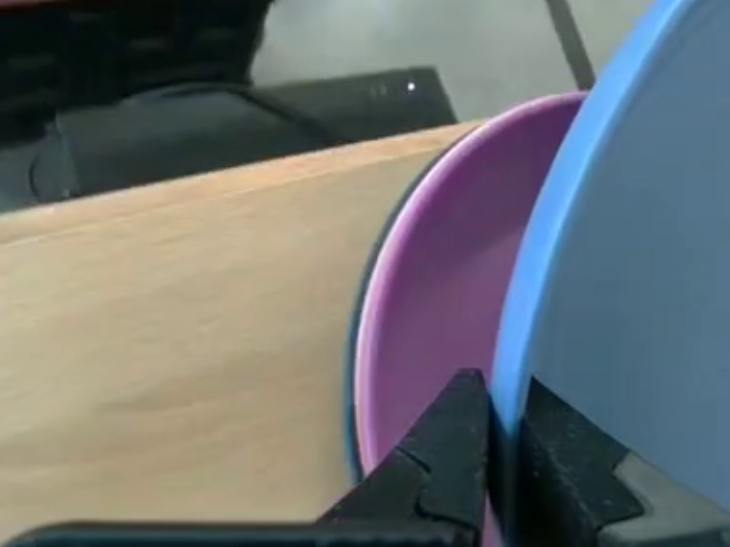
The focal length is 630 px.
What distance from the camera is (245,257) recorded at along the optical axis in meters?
0.191

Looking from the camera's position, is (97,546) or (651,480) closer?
(97,546)

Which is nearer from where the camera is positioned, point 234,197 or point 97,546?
point 97,546

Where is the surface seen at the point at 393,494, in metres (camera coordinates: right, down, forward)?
(0.003, 0.023, 0.063)

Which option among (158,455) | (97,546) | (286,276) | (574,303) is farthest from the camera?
(286,276)

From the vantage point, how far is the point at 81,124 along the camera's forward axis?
0.668 m

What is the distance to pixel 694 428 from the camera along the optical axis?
5.05 inches

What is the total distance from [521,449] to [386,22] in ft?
2.642

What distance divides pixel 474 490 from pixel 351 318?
134 mm

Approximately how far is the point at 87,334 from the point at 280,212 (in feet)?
0.207

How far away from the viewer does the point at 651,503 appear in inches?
2.33

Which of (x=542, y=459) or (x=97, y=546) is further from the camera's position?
(x=542, y=459)

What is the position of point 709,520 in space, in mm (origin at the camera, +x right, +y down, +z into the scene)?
(34, 24, 56)

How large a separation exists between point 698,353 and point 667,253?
0.027 m

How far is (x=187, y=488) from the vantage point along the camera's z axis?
0.174 metres

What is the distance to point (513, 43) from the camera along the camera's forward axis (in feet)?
2.663

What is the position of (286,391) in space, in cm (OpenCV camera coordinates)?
(-2.3, 3.5, 18.7)

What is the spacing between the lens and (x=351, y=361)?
0.182m

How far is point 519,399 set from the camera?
0.087 meters

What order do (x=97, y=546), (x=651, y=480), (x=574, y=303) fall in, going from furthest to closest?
(x=574, y=303), (x=651, y=480), (x=97, y=546)

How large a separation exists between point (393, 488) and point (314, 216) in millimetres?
143

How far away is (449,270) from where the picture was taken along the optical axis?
196mm

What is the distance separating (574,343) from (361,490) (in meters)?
0.059
